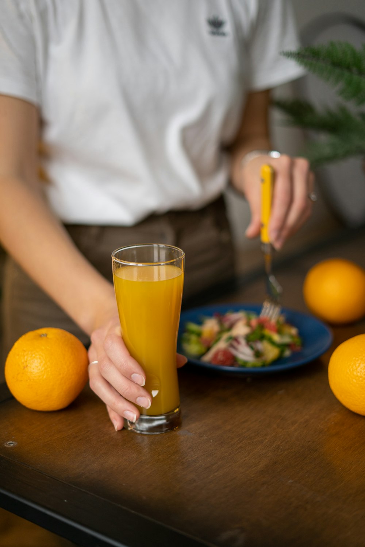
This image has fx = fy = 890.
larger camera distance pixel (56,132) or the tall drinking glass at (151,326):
pixel (56,132)
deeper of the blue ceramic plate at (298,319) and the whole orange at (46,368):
the blue ceramic plate
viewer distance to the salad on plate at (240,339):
98.3 centimetres
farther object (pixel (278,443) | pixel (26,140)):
pixel (26,140)
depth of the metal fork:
107.8 centimetres
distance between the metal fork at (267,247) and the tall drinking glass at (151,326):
27.9 centimetres
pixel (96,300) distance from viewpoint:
95.0 centimetres
